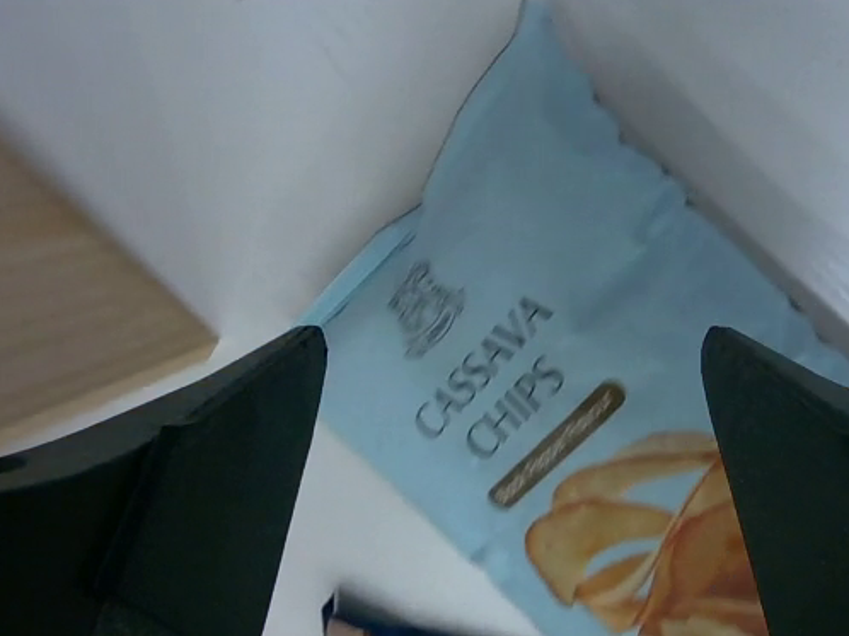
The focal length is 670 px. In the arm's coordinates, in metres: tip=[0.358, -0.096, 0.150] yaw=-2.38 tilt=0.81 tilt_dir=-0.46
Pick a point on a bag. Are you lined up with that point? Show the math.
Bag: pixel (517, 328)
Going straight down, the gripper lands at: (576, 300)
Offset right in the picture ≈ -0.019 m
Offset up in the picture ≈ -0.010 m
Picture right, in the arm's axes = (cos(yaw), sin(yaw)) = (cos(-2.38), sin(-2.38)) = (-0.724, -0.690)
Picture up, in the arm's axes = (-sin(yaw), cos(yaw)) = (0.690, -0.724)
Move = offset right × picture right + offset up × picture up = -0.019 × (-0.724, -0.690) + (-0.010) × (0.690, -0.724) = (0.007, 0.020) m
Target = tip + move = (0.358, -0.096) + (0.007, 0.020) = (0.365, -0.076) m
Length of the move = √(0.007² + 0.020²) = 0.021 m
Lined up (within 0.02 m)? 0.021 ≥ 0.02, so no
